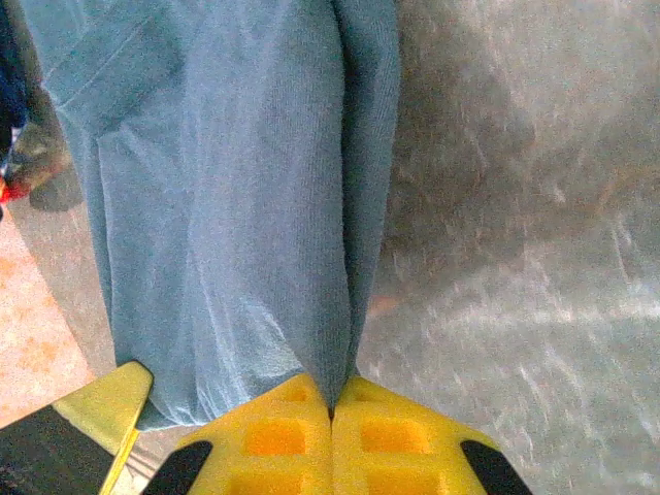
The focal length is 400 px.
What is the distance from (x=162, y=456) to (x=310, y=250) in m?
0.52

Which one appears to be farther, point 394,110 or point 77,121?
point 77,121

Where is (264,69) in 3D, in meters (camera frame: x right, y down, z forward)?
(-0.021, -0.054, 0.123)

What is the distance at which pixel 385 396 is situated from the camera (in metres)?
0.08

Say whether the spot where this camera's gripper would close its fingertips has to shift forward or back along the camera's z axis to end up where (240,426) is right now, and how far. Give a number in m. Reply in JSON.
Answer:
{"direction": "back", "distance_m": 0.025}

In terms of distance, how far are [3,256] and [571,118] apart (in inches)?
29.30

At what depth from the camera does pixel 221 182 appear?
0.512ft

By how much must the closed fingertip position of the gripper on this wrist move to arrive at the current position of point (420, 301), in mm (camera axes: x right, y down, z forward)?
(33, -13, 61)

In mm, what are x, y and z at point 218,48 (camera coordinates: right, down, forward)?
(-45, -76, 157)

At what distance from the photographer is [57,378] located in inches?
24.27

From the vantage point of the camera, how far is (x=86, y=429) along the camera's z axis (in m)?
0.18

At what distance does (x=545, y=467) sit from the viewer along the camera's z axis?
0.15 meters

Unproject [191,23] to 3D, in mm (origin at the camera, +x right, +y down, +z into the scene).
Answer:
(-59, -91, 165)

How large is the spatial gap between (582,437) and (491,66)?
122 mm

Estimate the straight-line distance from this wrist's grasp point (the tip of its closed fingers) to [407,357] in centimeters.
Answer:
8.3

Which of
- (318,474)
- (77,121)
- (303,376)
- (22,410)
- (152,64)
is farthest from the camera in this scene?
(22,410)

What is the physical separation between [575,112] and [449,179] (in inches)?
1.55

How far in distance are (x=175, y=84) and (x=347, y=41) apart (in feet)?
0.34

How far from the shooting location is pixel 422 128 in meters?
0.13

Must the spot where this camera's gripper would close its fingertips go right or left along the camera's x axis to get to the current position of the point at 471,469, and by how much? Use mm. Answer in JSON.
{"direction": "right", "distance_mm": 19}

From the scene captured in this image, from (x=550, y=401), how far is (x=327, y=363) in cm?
9.1

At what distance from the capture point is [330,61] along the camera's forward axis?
112 mm

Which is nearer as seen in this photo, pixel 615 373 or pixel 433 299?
pixel 615 373

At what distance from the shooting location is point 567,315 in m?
0.12

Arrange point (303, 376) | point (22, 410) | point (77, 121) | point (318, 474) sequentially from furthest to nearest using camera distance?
point (22, 410) > point (77, 121) > point (303, 376) > point (318, 474)

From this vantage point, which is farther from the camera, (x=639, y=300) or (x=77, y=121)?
(x=77, y=121)

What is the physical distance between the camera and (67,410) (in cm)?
17.8
